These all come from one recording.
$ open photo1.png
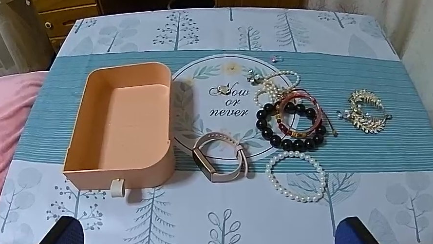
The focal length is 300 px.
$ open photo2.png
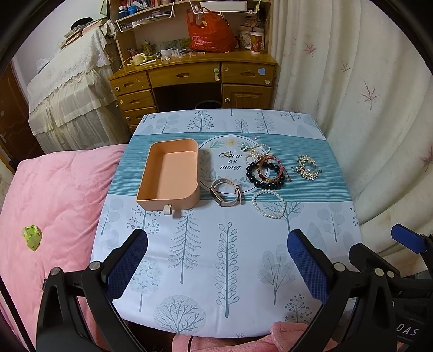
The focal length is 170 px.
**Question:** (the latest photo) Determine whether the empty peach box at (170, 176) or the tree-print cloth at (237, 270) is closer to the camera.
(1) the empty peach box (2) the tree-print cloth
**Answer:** 2

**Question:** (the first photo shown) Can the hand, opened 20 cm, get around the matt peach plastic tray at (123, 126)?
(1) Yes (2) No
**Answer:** 1

